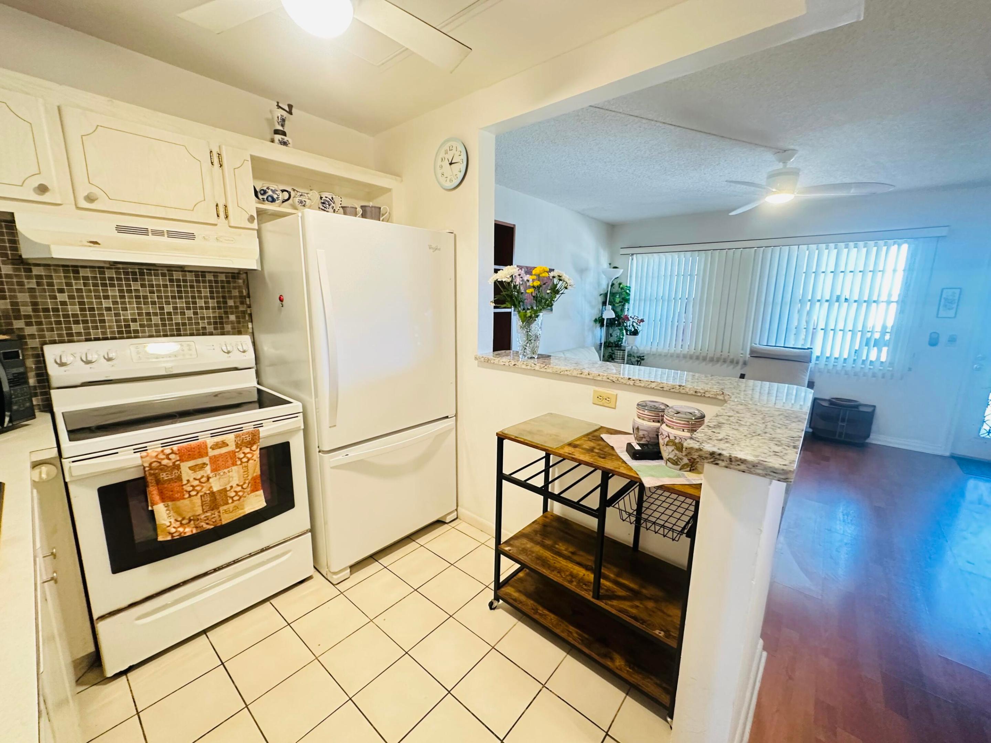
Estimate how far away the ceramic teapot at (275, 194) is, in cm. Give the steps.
Opposite edges: (254, 189), (292, 196)
Physical size ≈ 19.9 cm
Size in the image = √((292 - 254)² + (196 - 189)²) = 39 px
Focal length ≈ 400 px
Depth = focal length × physical size / size in the image = 400 × 19.9 / 39 = 204.1 cm
